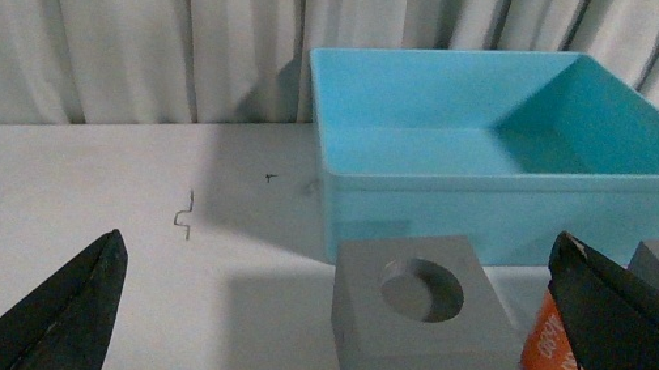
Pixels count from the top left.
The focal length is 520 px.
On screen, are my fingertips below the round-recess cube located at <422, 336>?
no

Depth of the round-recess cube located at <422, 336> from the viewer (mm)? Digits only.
287

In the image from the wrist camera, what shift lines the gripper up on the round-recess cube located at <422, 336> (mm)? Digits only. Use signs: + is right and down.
[+71, +174]

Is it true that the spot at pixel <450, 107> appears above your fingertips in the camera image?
yes

